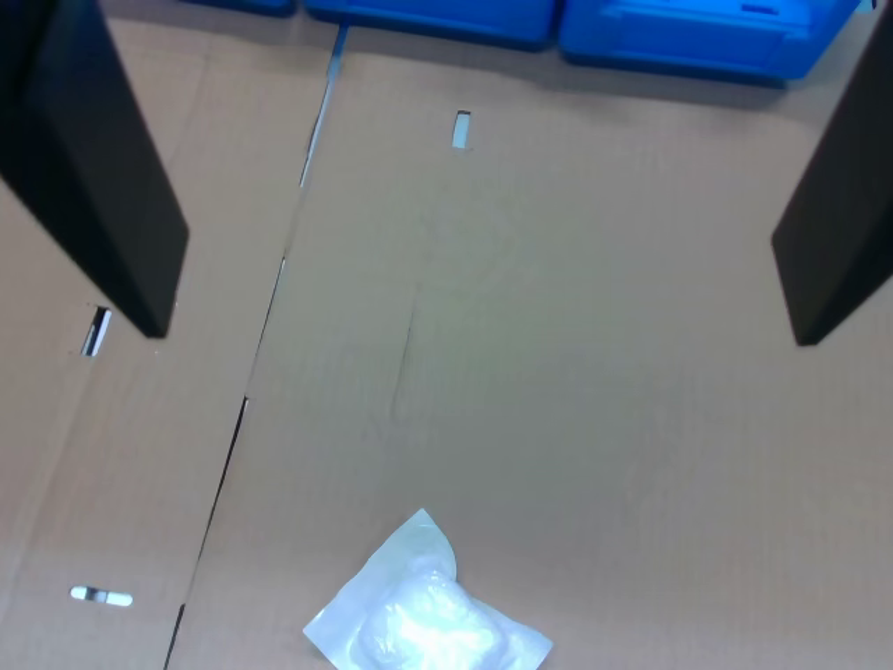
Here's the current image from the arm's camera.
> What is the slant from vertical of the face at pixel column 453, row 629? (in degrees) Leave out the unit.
85
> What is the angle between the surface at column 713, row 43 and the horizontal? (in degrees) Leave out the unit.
82
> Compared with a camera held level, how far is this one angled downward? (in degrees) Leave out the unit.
63
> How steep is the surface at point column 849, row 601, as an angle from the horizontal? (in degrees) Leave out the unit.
0
